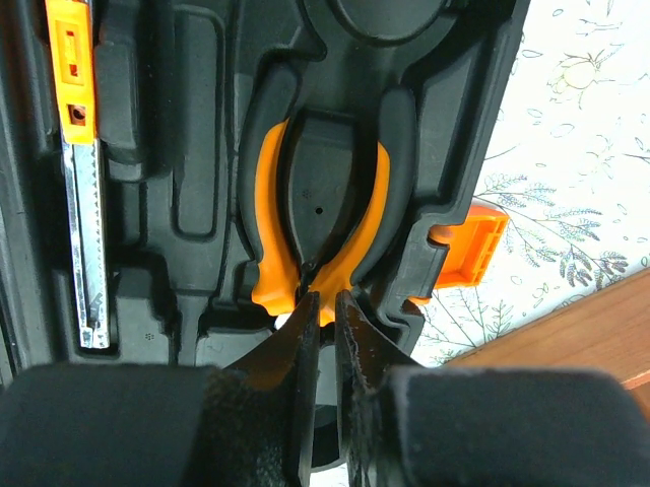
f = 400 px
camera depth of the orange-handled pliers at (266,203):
0.137 m
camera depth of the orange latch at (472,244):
0.178 m
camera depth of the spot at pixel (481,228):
0.173 m
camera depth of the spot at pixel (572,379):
0.033 m
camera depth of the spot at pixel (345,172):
0.137 m
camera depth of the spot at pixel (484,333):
0.211 m
